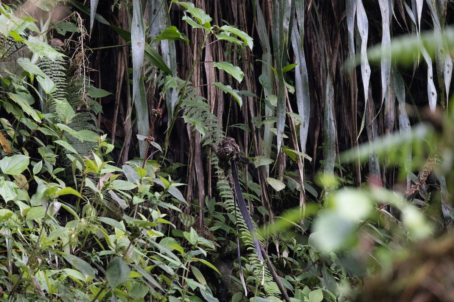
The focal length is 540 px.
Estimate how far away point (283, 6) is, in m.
1.819
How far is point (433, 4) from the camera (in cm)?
206.2
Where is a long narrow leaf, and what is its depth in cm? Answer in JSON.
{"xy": [301, 84], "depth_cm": 197.2}
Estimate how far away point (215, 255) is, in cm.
190.0
